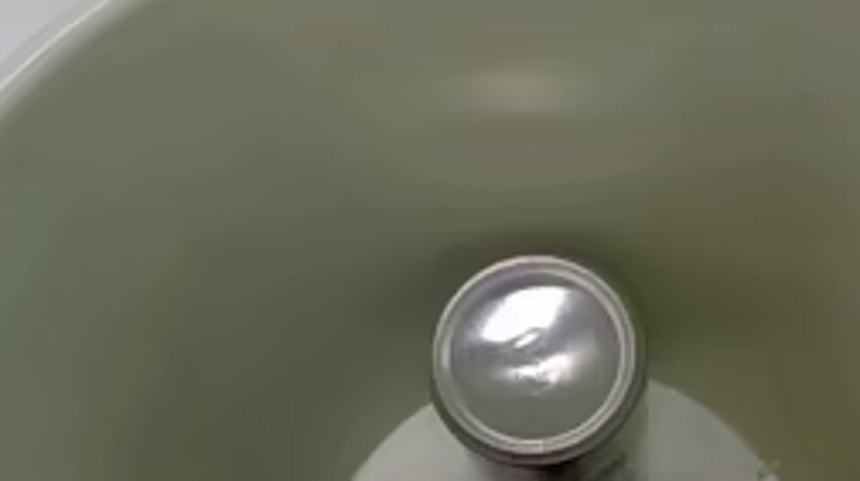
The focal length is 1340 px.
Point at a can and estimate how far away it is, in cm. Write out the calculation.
Pixel: (551, 383)
Opposite edges: (435, 392), (643, 392)
Span in pixels = 643 − 435 = 208 px
True span ≈ 4.8 cm
Distance from the camera = focal length × true span / span in pixels = 1340 × 4.8 / 208 = 30.9 cm
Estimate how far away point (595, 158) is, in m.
0.292
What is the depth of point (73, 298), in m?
0.242
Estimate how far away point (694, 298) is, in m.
0.351
